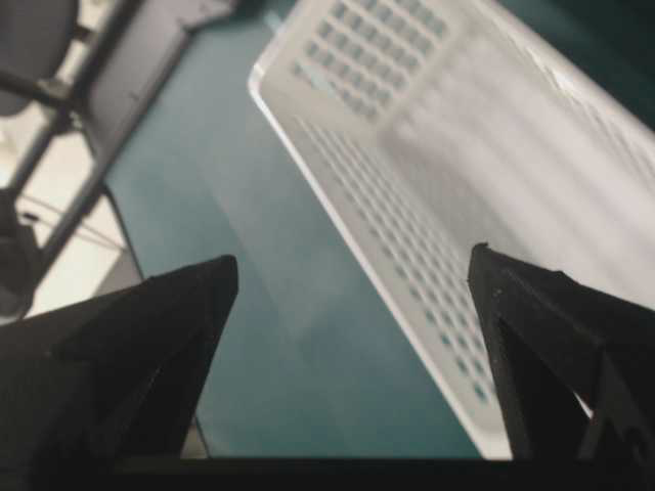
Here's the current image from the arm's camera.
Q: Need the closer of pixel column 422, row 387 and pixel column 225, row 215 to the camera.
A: Pixel column 422, row 387.
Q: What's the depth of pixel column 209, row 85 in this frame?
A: 25.5in.
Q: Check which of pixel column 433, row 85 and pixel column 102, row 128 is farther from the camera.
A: Pixel column 102, row 128.
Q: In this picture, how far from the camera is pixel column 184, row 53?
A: 27.0in.
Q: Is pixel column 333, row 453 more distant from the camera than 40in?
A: Nope.
